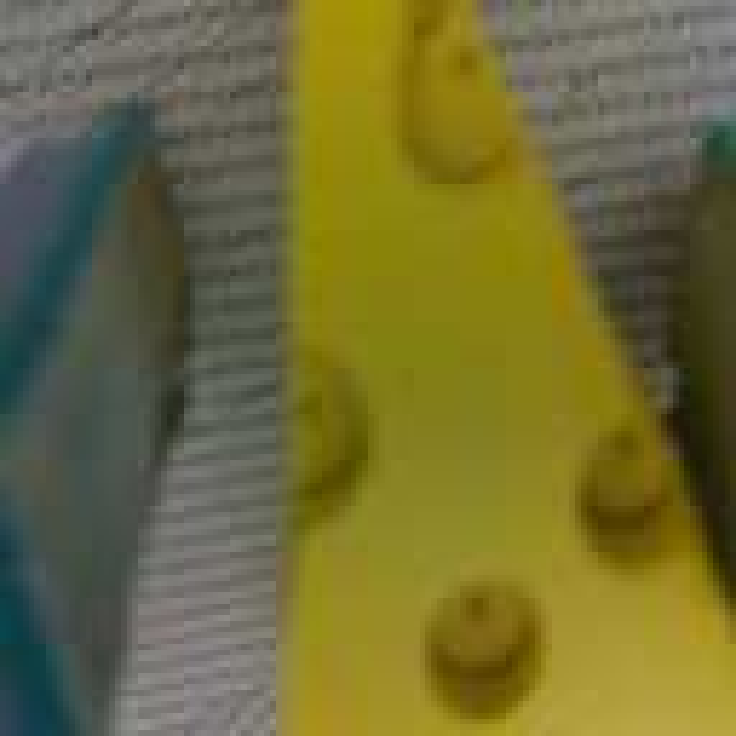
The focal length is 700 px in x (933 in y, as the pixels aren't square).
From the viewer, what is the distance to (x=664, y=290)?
0.078m
